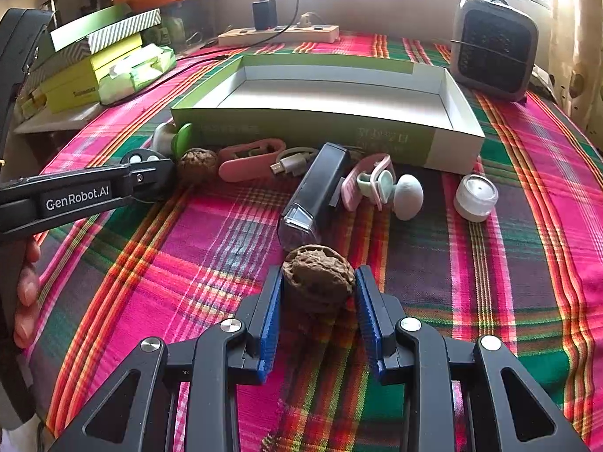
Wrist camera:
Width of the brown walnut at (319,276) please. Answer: 2.9 centimeters wide.
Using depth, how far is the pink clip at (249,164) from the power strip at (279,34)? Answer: ~41.8 centimeters
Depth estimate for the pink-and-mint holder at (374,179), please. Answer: I'd say 14.1 centimeters.
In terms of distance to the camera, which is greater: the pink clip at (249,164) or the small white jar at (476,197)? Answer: The pink clip, it's more distant.
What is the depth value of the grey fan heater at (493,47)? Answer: 24.2 centimeters, roughly.
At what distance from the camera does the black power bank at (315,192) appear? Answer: Roughly 13.6 centimeters.
